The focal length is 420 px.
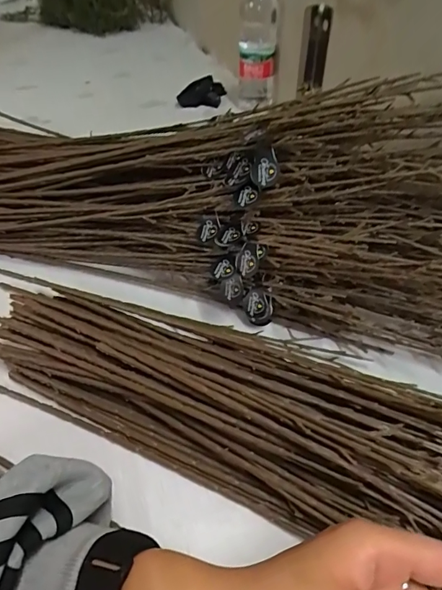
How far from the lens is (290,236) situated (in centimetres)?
39.0

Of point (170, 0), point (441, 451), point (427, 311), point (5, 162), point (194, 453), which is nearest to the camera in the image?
point (441, 451)

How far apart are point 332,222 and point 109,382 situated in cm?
24.4

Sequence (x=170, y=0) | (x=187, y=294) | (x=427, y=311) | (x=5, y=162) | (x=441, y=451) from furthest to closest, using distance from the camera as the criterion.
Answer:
(x=170, y=0) > (x=5, y=162) > (x=187, y=294) > (x=427, y=311) > (x=441, y=451)

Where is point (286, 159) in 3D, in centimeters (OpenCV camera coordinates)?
(5.8, -12.0, 38.5)

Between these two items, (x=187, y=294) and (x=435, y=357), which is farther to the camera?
(x=187, y=294)

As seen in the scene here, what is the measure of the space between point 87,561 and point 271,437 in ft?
0.460

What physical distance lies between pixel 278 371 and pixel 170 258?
0.173 meters

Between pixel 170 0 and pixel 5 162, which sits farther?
pixel 170 0

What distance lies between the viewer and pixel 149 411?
34.2 cm

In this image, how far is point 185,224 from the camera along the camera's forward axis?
0.423 meters

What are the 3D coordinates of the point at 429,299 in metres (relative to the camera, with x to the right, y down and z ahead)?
(0.181, 0.004, 0.367)

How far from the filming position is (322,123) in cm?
36.8

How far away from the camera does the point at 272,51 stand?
78.3cm

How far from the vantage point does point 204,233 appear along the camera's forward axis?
0.405 metres

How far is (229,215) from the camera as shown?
1.323ft

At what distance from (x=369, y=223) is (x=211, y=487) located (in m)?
0.255

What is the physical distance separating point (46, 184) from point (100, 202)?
0.237ft

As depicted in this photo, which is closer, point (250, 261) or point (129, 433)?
point (129, 433)

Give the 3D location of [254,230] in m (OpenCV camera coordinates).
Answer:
(0.031, -0.059, 0.396)

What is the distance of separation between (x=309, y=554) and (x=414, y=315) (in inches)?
10.21

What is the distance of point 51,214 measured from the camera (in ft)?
1.564

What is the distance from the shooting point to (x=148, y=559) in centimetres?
21.3
